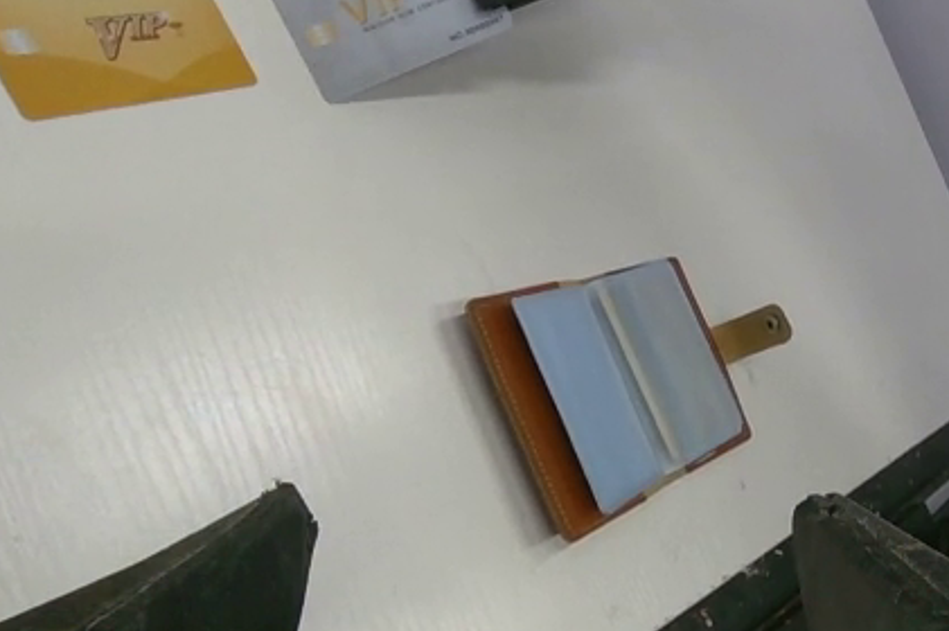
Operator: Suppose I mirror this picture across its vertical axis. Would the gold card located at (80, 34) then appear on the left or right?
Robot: right
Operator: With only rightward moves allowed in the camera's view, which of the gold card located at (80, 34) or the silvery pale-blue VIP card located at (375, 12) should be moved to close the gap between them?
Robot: the gold card
